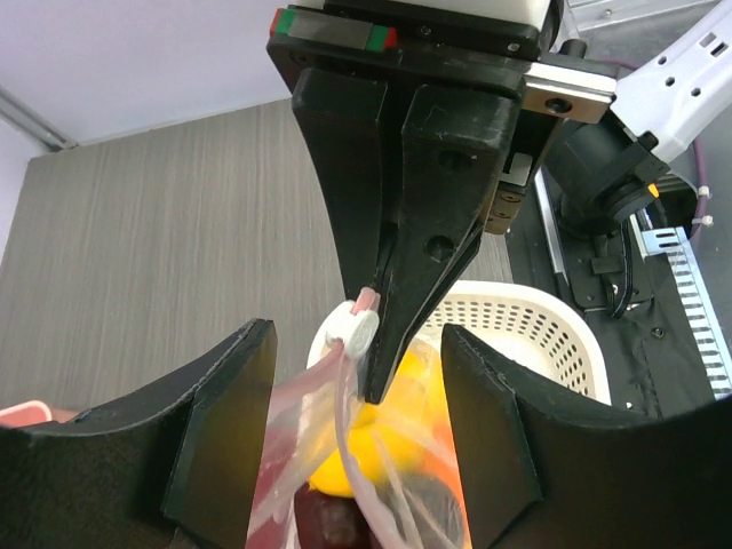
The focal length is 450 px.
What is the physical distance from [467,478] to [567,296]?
37.8 cm

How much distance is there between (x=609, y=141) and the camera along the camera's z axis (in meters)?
0.340

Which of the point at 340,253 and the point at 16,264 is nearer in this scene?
the point at 340,253

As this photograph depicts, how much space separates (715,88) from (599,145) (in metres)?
0.075

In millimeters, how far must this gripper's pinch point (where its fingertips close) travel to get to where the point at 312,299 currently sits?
365

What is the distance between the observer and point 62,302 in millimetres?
596

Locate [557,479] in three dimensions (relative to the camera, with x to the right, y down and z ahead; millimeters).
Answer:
(26, 28, 61)

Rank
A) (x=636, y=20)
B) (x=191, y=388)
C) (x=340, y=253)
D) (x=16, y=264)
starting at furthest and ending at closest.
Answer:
1. (x=16, y=264)
2. (x=636, y=20)
3. (x=340, y=253)
4. (x=191, y=388)

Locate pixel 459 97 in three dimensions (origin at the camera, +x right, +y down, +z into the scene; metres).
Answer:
(0.020, -0.038, 0.095)

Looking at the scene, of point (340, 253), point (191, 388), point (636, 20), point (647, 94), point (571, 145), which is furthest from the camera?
point (636, 20)

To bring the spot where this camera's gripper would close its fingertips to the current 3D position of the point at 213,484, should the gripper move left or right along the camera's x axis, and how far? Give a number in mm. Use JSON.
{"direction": "left", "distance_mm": 26}

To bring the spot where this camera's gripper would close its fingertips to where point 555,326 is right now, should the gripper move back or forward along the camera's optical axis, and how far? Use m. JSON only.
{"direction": "forward", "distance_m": 0.225}

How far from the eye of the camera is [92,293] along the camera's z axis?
0.590m

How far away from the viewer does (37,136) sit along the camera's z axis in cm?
72.0

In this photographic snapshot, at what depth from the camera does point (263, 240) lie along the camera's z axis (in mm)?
555

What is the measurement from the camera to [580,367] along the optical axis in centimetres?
35.7

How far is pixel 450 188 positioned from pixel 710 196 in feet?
1.553

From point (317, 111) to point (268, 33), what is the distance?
574 mm

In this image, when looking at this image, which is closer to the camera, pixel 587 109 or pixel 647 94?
pixel 587 109

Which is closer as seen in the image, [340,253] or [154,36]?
[340,253]

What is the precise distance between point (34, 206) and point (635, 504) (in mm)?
834

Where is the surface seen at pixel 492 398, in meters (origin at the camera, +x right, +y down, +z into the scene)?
(0.025, 0.025, 0.090)

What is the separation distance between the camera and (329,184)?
124 mm

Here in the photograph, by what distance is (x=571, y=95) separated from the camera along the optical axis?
96 millimetres

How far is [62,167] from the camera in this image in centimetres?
69.3

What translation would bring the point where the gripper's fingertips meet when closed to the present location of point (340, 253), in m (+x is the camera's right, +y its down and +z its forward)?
(-0.005, -0.026, -0.006)

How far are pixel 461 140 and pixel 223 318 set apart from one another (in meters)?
0.481
